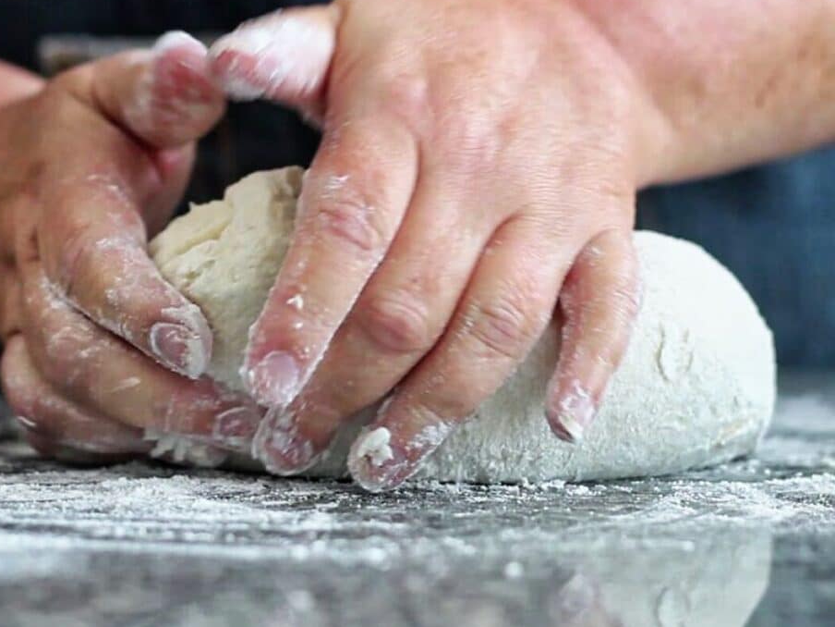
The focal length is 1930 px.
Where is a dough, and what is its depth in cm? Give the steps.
Pixel: (511, 437)
Edge pixels: (156, 262), (770, 413)
Size in pixels = sqrt((770 - 156)^2 + (413 - 262)^2) = 632 px
True size: about 22.5 cm
Depth = focal length * true size / size in pixels = 1930 * 22.5 / 632 = 68.7 cm
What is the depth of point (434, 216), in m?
0.64
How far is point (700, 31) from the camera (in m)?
0.73
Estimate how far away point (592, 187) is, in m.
0.67
